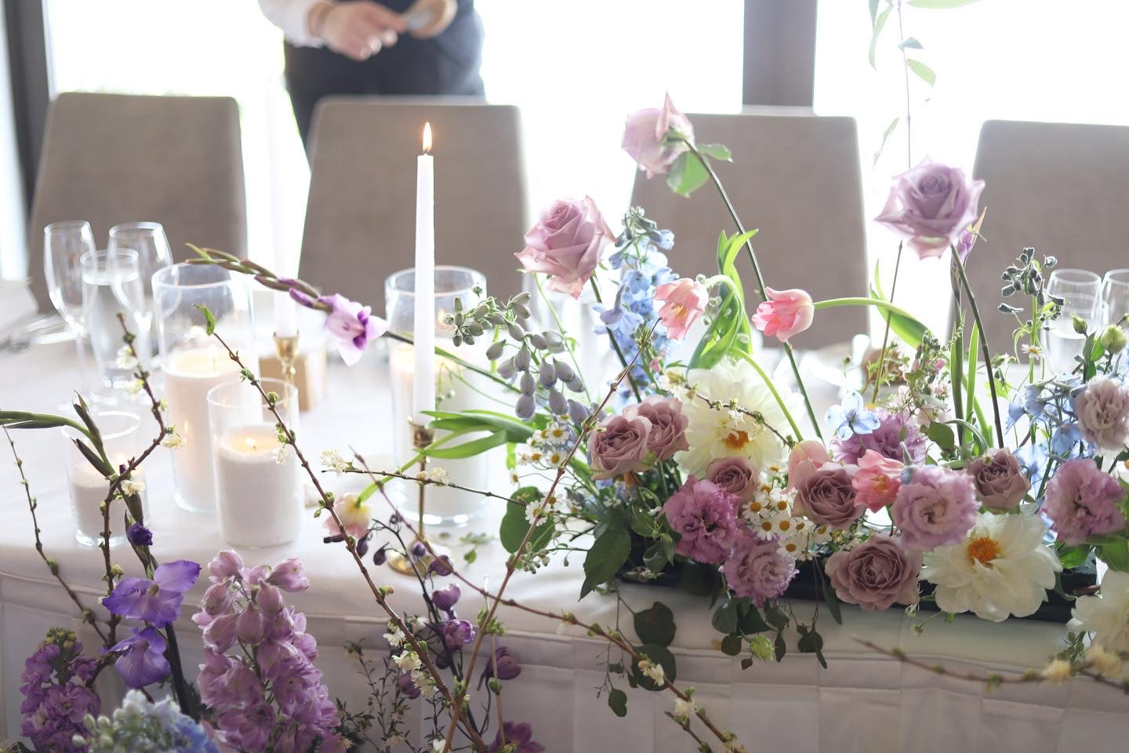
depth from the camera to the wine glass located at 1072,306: 1.9 metres
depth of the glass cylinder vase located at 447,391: 1.8 metres
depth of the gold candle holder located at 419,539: 1.5 metres
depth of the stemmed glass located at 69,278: 2.1 metres
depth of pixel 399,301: 1.8 metres
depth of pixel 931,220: 1.4 metres
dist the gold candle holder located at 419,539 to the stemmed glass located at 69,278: 0.8 metres
